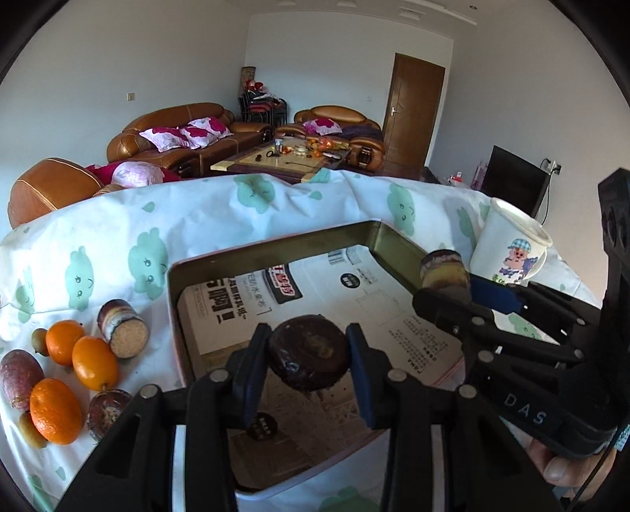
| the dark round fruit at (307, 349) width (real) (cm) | 3 |
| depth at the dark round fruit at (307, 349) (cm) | 9 |
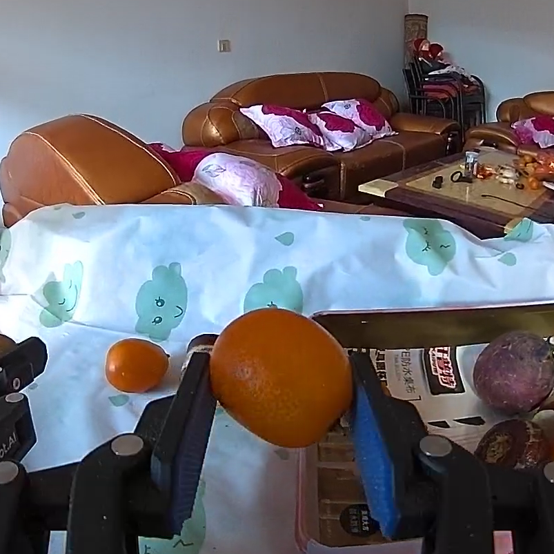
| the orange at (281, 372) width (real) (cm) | 4 |
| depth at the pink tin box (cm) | 26 |
